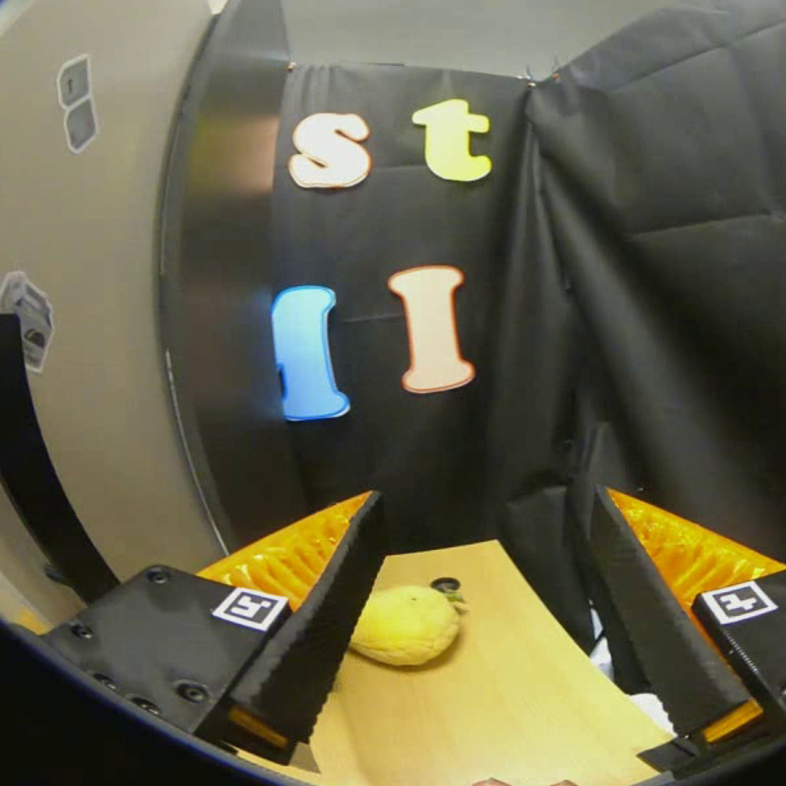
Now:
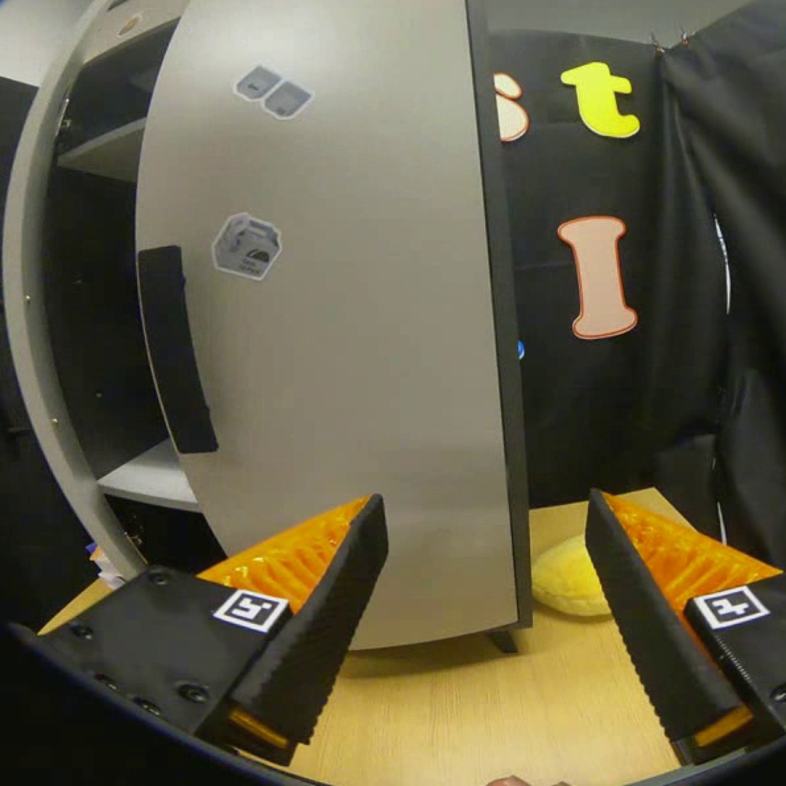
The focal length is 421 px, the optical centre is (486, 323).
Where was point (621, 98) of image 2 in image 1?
[476, 137]
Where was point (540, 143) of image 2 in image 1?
[378, 188]
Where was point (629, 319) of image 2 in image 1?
[465, 372]
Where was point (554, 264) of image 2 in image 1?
[382, 317]
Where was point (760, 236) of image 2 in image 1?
[605, 283]
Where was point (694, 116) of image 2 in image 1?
[550, 155]
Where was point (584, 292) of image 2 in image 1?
[415, 345]
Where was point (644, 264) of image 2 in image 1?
[486, 314]
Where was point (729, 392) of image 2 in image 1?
[580, 444]
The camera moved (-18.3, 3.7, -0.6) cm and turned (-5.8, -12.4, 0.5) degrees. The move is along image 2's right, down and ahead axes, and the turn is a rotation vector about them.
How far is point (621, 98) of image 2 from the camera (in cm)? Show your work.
Match in image 1: (476, 137)
Lens distortion: too large to triangulate
Depth by eye ≈ 92.9 cm
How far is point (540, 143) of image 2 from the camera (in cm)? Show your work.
Match in image 1: (378, 188)
Lens distortion: too large to triangulate
Depth by eye ≈ 89.6 cm
